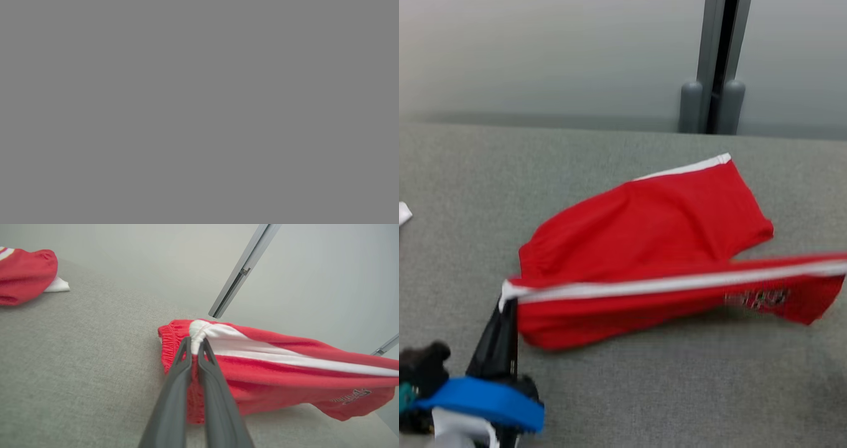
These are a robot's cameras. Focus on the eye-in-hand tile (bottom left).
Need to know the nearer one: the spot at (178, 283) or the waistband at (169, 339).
The waistband at (169, 339).

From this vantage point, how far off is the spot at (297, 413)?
The depth is 25.4 centimeters.

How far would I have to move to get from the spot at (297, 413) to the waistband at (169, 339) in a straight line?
I get 24.1 centimeters.

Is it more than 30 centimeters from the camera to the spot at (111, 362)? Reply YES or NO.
NO

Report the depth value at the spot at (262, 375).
That's 11.7 centimeters.

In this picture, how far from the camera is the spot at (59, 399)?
Close to 13.2 centimeters.

